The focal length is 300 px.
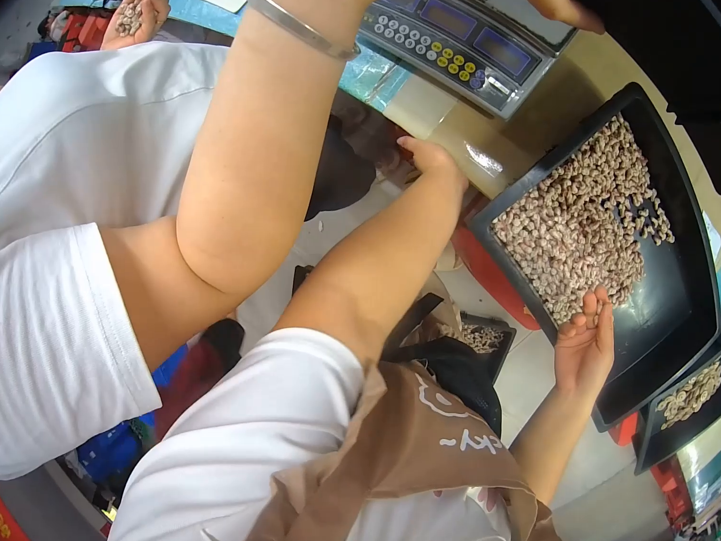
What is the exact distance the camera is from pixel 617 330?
344 mm

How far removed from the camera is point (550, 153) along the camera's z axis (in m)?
0.251

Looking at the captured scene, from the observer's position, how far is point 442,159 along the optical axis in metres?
0.330

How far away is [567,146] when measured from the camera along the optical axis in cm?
24.1

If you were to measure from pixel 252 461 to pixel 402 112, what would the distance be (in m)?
0.411

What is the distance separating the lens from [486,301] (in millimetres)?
1103

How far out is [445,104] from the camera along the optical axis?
33.9cm

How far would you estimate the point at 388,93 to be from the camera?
0.356m

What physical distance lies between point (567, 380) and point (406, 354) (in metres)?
0.210

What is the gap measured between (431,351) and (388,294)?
17.6 cm

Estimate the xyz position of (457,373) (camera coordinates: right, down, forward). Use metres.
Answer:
(0.128, 0.136, 0.360)

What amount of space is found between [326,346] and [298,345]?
18 millimetres

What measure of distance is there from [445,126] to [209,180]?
333mm

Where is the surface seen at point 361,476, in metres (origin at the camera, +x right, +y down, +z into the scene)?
(0.000, 0.121, 0.142)

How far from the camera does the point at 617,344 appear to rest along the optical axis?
346mm

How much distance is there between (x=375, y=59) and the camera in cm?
33.9

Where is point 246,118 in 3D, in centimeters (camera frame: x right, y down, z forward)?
(-4.4, -5.9, 9.7)
